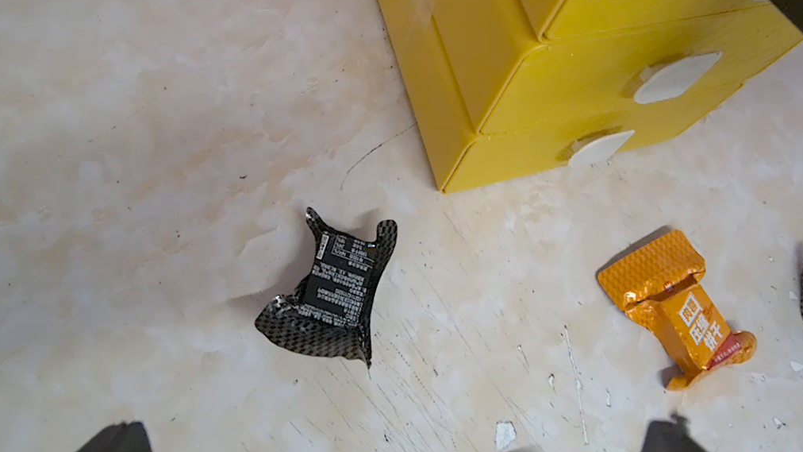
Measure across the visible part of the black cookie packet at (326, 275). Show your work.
Physical span ≈ 6.4 cm
Opposite edges: (310, 355), (336, 230)
Span in pixels = √((336 − 310)² + (355 − 230)²) = 128 px
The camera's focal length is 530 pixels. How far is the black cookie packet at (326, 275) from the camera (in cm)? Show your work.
Distance from the camera = focal length × physical span ÷ span in pixels = 530 × 6.4 ÷ 128 = 26.5 cm
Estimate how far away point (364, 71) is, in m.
0.370
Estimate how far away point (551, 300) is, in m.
0.325
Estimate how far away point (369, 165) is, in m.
0.342
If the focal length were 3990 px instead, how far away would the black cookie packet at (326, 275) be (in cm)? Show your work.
Distance from the camera = focal length × physical span ÷ span in pixels = 3990 × 6.4 ÷ 128 = 199.5 cm
